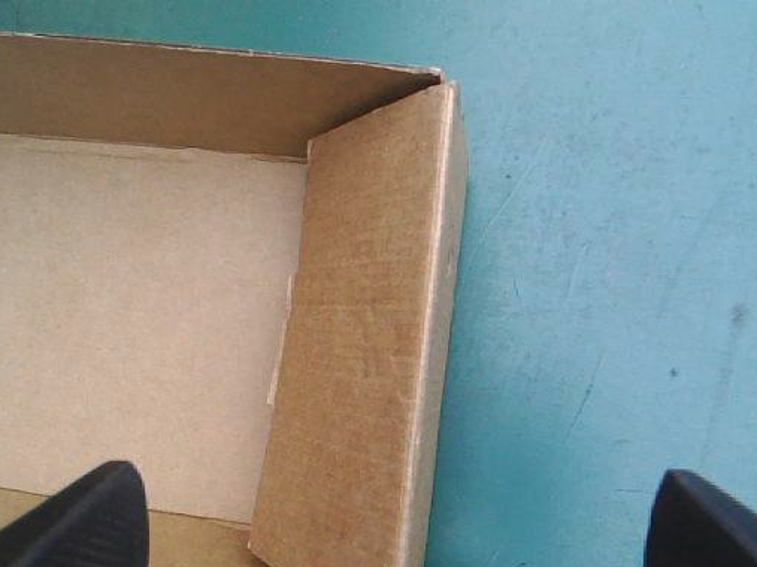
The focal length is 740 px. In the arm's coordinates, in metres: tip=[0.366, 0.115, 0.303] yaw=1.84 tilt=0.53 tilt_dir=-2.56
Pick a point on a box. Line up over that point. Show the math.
Box: pixel (126, 302)
Spot straight below the gripper: (473, 461)
Gap right in the image ≈ -0.170 m
Gap up in the image ≈ 0.074 m
Image right, in the arm's axes = (cos(yaw), sin(yaw)) = (cos(1.84), sin(1.84)) = (-0.266, 0.964)
Image up, in the arm's axes = (-sin(yaw), cos(yaw)) = (-0.964, -0.266)
Move = gap right × image right + gap up × image up = -0.170 × (-0.266, 0.964) + 0.074 × (-0.964, -0.266) = (-0.026, -0.184) m
Target = tip + move = (0.366, 0.115) + (-0.026, -0.184) = (0.340, -0.069) m
Length of the move = √((-0.026)² + (-0.184)²) = 0.186 m
Lined up before moving (within 0.02 m)? 0.186 ≥ 0.02, so no
